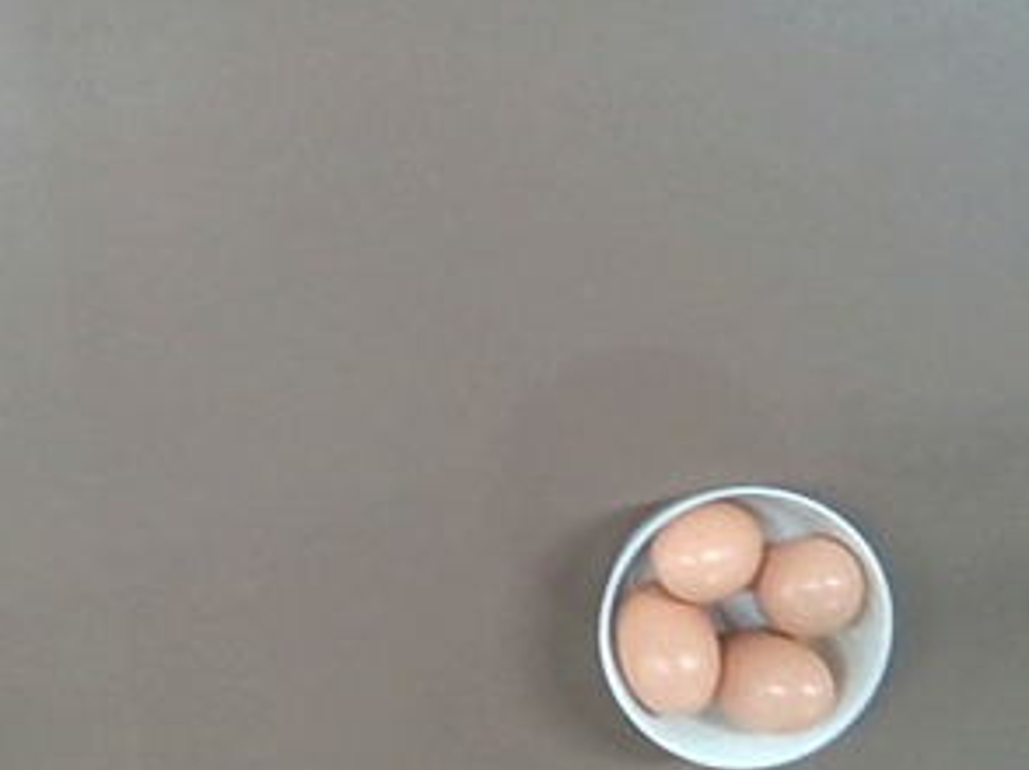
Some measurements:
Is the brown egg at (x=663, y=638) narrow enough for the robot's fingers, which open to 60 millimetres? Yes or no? Yes
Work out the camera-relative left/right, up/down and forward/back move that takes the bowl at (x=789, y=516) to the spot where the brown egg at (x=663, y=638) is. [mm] 57 to the left, 48 down and 17 back
